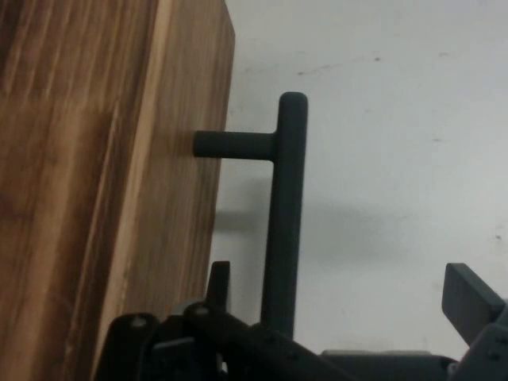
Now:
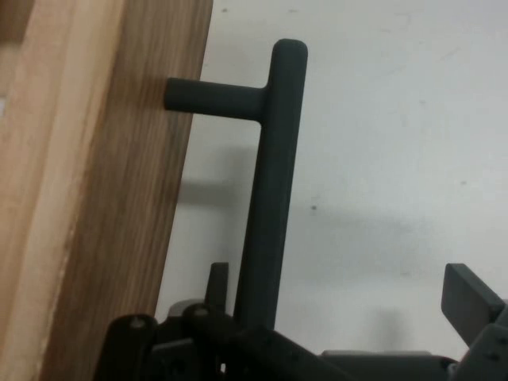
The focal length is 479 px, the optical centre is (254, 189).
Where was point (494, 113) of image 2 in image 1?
out of view
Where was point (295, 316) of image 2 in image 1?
hidden
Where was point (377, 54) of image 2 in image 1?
out of view
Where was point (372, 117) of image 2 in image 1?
out of view
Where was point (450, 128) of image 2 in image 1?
out of view
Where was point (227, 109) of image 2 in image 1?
moved
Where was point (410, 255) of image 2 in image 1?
out of view
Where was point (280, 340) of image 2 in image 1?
on the gripper
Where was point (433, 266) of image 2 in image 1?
out of view
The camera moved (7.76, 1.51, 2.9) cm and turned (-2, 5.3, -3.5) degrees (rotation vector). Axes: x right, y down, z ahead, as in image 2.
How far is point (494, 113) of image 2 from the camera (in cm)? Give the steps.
Same point in image 1: out of view, so can't triangulate
Depth ≈ 26.3 cm
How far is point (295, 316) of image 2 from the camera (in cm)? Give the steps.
Same point in image 1: hidden, so can't triangulate
Depth ≈ 24.4 cm
